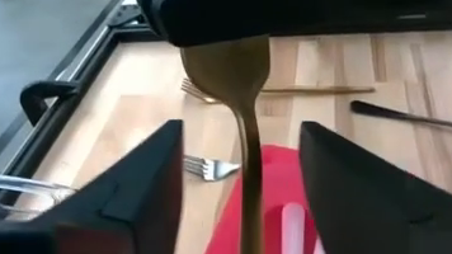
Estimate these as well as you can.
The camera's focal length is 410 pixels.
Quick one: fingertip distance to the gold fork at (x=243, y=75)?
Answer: 0.7 inches.
